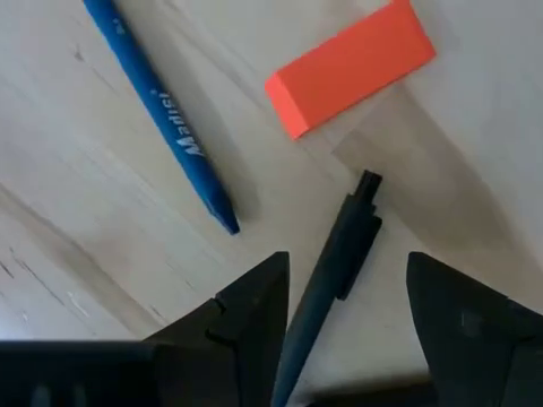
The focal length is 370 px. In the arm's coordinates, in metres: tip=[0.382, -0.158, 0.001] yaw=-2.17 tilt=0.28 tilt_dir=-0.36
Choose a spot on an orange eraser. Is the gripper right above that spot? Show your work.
Orange eraser: pixel (382, 46)
Spot straight below the gripper: (354, 264)
Gap right in the image ≈ 0.008 m
Gap up in the image ≈ 0.067 m
Image right, in the arm's axes = (cos(yaw), sin(yaw)) = (cos(-2.17), sin(-2.17)) = (-0.564, -0.826)
Image up, in the arm's axes = (-sin(yaw), cos(yaw)) = (0.826, -0.564)
Move = gap right * image right + gap up * image up = 0.008 * (-0.564, -0.826) + 0.067 * (0.826, -0.564) = (0.051, -0.044) m
Target = tip + move = (0.382, -0.158) + (0.051, -0.044) = (0.433, -0.202) m
Distance to move = sqrt(0.051^2 + (-0.044)^2) = 0.067 m
Lined up (within 0.02 m)? 0.067 >= 0.02, so no
